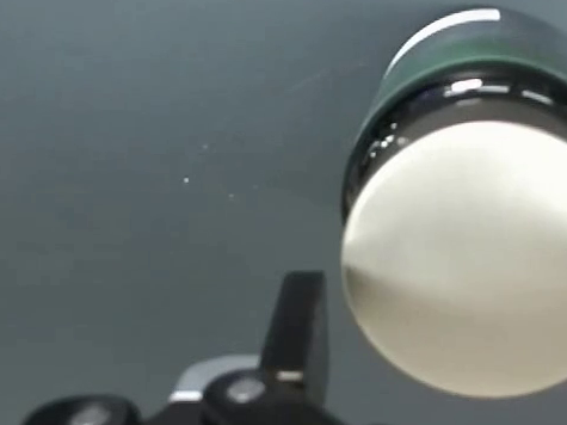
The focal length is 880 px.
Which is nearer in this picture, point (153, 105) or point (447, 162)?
point (447, 162)

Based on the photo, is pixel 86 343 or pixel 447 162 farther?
pixel 86 343

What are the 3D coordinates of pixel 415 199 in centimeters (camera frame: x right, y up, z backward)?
(2.4, 0.2, -15.6)

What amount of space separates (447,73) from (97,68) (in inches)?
5.74

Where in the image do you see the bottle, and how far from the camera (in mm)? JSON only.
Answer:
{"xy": [491, 256], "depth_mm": 156}

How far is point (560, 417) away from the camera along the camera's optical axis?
0.305 metres

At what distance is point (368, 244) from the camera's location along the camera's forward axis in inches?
6.32

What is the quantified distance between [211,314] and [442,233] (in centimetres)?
17.0

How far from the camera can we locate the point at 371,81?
27.3 cm

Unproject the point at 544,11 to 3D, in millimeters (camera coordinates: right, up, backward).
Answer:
(78, 61, -255)

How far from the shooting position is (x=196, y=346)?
0.321 metres

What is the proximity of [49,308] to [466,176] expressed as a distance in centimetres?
21.1

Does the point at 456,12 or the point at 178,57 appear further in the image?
the point at 178,57

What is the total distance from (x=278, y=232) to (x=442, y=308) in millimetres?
141

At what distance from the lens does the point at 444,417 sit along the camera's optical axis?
0.313 m

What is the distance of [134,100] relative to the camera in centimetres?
29.1

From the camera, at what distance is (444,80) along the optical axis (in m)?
0.175

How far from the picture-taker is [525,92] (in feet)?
0.540
